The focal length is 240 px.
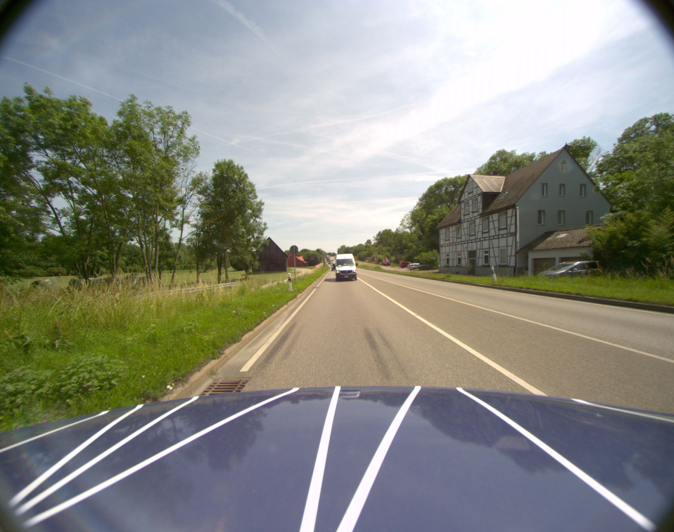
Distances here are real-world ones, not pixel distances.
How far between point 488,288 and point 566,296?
432 centimetres

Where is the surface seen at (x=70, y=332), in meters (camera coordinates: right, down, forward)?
(-4.72, 1.13, 4.17)

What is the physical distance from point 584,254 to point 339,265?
67.7 ft

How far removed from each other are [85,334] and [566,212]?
38.0m

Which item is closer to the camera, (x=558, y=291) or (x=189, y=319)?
(x=189, y=319)

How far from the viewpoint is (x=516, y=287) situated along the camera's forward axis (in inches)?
454

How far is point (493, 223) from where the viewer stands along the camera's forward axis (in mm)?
29619

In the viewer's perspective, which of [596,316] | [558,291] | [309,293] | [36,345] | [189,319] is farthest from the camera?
[309,293]

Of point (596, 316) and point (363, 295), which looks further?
point (363, 295)

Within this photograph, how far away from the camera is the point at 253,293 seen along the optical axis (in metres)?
11.5

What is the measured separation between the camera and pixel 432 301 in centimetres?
980

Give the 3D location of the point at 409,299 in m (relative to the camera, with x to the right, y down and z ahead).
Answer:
(3.11, 1.37, 10.35)

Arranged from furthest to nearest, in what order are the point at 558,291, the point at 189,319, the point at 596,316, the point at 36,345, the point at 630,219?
the point at 630,219, the point at 558,291, the point at 596,316, the point at 189,319, the point at 36,345

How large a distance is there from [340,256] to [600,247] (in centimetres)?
2106

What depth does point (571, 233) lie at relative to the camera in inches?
904

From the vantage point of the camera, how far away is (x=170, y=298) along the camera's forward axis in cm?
705

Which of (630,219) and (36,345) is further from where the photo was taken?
(630,219)

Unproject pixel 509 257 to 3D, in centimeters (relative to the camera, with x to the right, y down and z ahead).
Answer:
(1977, -128, 2730)

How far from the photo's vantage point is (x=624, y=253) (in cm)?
1682

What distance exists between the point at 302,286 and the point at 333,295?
3.76m

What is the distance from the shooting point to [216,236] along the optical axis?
2633cm

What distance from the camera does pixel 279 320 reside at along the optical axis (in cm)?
756

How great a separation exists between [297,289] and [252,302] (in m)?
3.63
